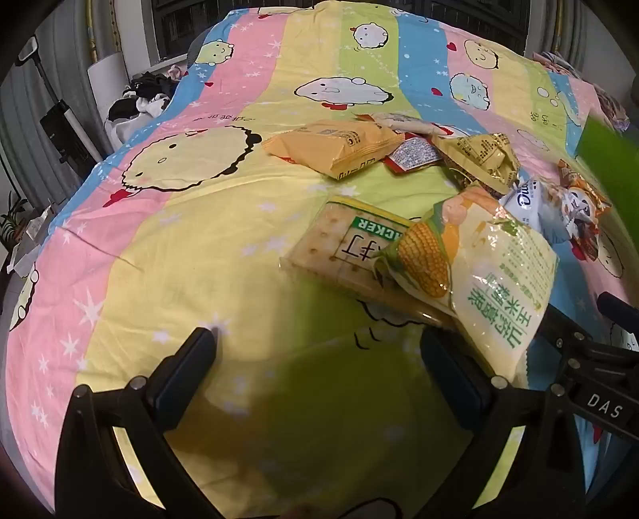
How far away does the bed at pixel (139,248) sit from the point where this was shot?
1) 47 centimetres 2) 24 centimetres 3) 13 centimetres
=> 3) 13 centimetres
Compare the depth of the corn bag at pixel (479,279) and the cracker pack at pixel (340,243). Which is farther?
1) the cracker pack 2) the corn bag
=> 1) the cracker pack
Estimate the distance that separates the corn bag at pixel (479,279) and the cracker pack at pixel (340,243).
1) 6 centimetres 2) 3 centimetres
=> 1) 6 centimetres
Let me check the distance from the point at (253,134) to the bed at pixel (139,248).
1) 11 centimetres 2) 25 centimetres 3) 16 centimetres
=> 3) 16 centimetres
